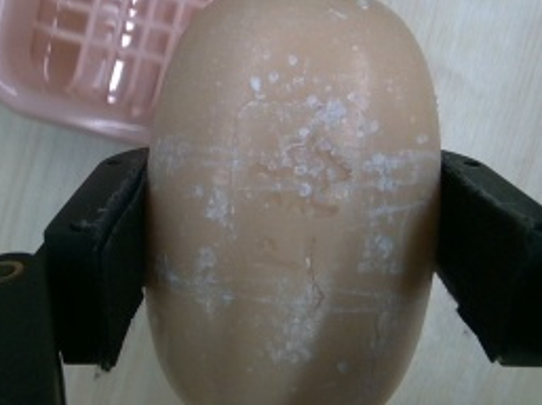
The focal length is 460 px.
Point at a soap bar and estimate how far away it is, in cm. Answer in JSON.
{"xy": [294, 163], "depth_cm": 7.2}
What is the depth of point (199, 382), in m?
0.077
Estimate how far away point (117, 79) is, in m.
0.155
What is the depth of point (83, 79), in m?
0.153
